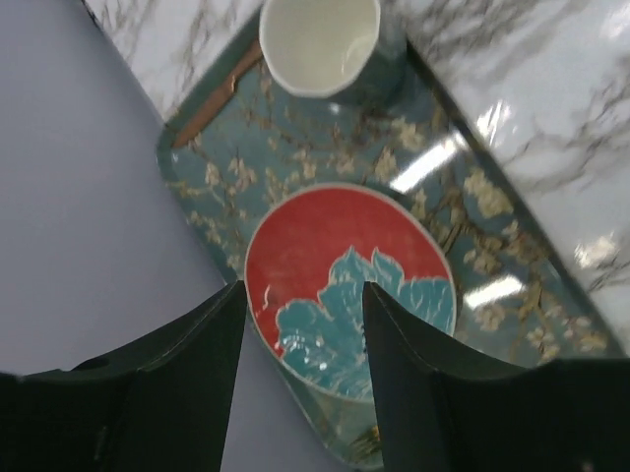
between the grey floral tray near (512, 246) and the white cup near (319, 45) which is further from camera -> the grey floral tray
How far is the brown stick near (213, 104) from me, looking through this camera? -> 42.0 centimeters
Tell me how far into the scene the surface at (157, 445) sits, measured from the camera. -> 6.9 centimeters
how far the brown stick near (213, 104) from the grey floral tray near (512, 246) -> 33.2 centimeters
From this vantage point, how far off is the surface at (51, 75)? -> 43.5 centimeters
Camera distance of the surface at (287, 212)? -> 37.3 centimeters
